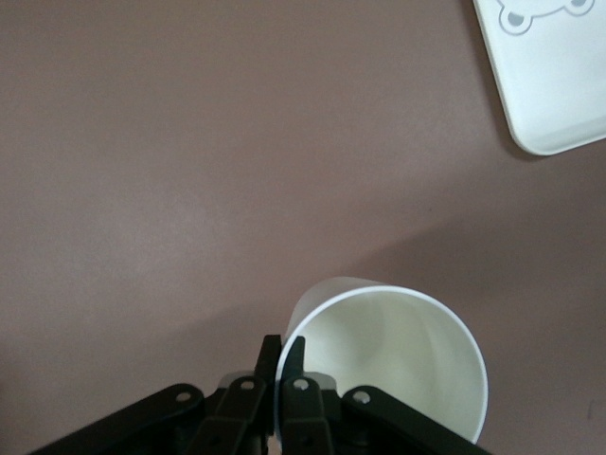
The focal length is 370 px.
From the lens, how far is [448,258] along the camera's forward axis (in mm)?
352

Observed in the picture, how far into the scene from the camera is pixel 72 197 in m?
0.34

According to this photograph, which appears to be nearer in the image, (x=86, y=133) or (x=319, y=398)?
(x=319, y=398)

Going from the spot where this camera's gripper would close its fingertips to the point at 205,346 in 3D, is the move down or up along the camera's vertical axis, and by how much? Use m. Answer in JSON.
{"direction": "down", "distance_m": 0.047}

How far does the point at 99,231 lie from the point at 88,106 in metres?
0.12

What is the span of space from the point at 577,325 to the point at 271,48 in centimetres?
39.9

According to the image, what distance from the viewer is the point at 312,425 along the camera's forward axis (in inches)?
3.60

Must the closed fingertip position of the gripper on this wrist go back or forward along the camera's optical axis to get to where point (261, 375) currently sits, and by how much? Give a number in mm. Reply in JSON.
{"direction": "back", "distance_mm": 38}

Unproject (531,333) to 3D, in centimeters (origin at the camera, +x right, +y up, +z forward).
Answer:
(22.2, -10.0, 35.7)

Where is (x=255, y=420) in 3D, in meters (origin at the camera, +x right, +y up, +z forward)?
(-0.014, -0.052, 0.102)

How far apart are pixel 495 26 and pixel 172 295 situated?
0.40 meters

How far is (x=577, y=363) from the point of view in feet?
1.18

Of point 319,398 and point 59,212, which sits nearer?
point 319,398

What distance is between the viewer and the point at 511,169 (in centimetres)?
35.0

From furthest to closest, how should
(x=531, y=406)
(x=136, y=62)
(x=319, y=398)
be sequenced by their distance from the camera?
(x=531, y=406) > (x=136, y=62) > (x=319, y=398)

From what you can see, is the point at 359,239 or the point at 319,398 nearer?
the point at 319,398

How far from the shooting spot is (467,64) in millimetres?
345

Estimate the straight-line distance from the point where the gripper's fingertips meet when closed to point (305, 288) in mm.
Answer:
186

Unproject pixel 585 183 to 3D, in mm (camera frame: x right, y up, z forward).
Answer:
(271, 47, 353)

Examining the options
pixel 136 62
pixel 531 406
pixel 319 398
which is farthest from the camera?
pixel 531 406

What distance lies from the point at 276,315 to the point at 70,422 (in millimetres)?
222

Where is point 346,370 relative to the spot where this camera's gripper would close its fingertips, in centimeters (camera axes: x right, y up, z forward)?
(3.3, -1.7, 4.6)

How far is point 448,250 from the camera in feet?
1.15

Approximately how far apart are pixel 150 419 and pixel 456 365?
0.12 meters

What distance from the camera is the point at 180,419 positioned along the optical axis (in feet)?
0.34

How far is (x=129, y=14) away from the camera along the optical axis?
13.15 inches

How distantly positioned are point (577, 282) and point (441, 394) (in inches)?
11.21
